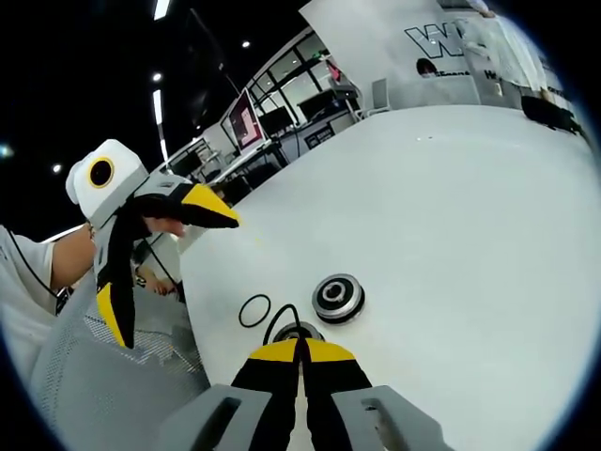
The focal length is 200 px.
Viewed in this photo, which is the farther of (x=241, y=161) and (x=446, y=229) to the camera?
(x=241, y=161)

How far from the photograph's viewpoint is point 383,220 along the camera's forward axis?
0.726ft

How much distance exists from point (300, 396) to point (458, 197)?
26.5 centimetres

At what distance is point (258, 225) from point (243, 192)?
106.37 inches

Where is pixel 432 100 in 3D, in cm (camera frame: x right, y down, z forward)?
(106.0, -113.4, 105.6)

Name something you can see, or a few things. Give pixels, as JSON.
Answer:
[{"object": "thin black rubber ring", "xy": [273, 324]}]

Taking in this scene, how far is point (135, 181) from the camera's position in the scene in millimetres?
129

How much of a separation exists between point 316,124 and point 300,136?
25.0cm

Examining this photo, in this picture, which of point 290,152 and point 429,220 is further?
point 290,152

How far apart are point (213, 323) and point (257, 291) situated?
7.4 cm

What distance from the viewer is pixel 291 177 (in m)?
0.526

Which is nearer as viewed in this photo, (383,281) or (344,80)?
(383,281)

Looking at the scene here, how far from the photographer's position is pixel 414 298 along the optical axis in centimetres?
13.5

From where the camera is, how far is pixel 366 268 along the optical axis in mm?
182

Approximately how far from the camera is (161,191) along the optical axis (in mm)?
128

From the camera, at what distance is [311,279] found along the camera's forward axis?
0.205m

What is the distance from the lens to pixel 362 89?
67.05 inches

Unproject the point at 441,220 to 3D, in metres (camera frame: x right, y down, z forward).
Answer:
(0.151, -0.020, 0.176)
